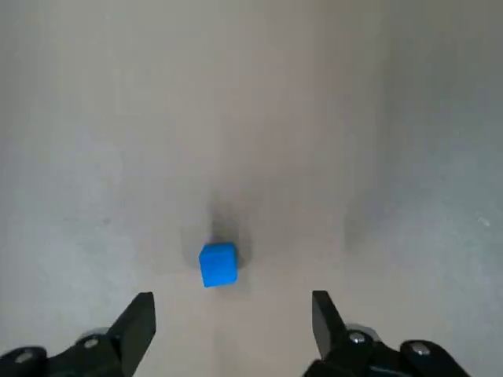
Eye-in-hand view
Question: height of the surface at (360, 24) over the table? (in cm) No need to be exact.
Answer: 0 centimetres

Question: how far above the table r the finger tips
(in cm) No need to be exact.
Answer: 4 centimetres

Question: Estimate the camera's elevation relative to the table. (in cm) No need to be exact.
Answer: 19 centimetres

